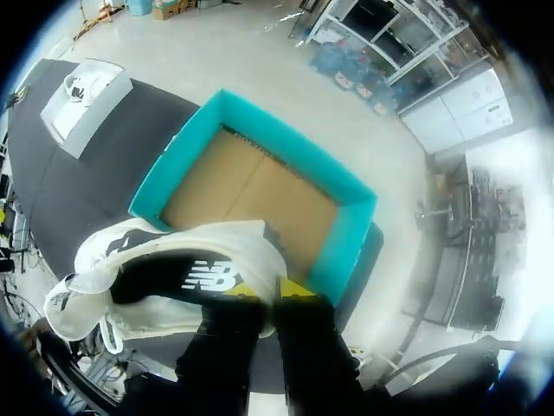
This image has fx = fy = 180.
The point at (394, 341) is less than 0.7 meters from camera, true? no
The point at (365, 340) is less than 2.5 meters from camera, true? yes
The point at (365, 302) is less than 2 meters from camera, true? yes
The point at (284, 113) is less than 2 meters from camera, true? yes
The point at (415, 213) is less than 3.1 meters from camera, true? yes
